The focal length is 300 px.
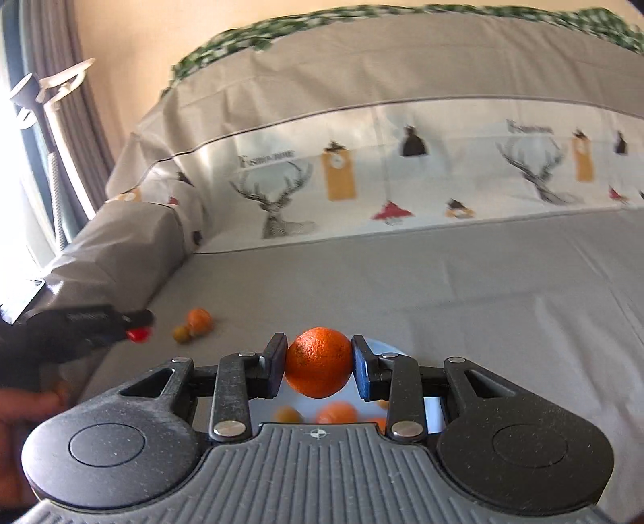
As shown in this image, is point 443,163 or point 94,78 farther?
point 94,78

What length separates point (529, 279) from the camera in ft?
1.169

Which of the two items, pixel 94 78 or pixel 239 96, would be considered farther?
pixel 94 78

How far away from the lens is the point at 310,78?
55.8 cm

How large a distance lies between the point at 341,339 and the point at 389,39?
654 mm

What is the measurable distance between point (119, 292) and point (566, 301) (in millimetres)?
667

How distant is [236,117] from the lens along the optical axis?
61.1cm

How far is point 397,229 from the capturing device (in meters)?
0.546

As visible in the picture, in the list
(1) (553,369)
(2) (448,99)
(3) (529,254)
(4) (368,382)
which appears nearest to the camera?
(4) (368,382)

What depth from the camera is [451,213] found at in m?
0.545

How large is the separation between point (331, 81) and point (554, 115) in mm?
520

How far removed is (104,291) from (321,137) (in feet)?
1.681

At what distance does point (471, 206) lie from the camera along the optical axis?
0.541 metres

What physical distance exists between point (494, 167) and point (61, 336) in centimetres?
74.8

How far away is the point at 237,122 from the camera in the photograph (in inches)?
24.18

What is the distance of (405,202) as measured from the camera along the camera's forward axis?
598 mm

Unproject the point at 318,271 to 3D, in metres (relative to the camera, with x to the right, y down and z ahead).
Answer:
(0.002, 0.002, 0.497)

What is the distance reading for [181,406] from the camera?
0.070m

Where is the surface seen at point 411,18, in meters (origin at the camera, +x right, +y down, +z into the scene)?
(0.207, -0.557, 0.472)

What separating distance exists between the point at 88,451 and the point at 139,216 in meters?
0.574

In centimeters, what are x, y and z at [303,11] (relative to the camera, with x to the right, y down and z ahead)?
(-3.7, -67.6, 57.8)

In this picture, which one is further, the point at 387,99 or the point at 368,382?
the point at 387,99

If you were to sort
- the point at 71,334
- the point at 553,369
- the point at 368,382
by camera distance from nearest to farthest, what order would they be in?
the point at 368,382 → the point at 71,334 → the point at 553,369
